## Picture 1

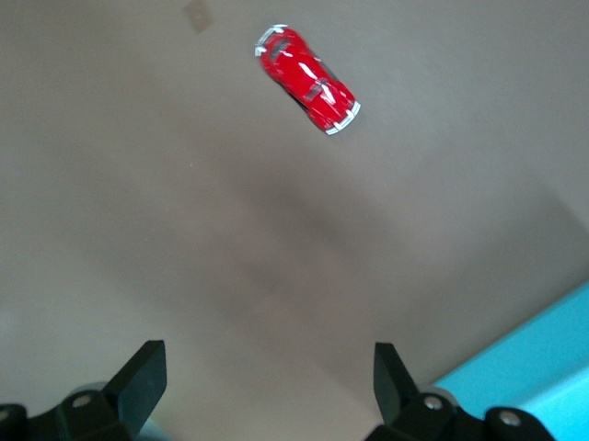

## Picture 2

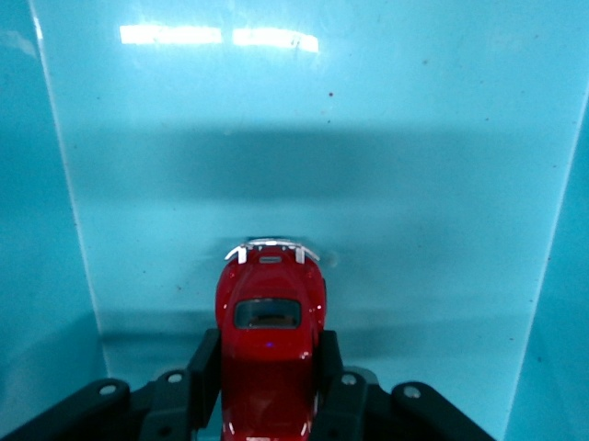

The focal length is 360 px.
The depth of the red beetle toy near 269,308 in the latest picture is thirteen centimetres.
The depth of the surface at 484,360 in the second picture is nineteen centimetres.
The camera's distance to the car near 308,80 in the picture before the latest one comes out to thirty-four centimetres.
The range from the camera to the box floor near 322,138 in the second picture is fifteen centimetres.
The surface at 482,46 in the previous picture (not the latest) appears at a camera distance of thirty-three centimetres.
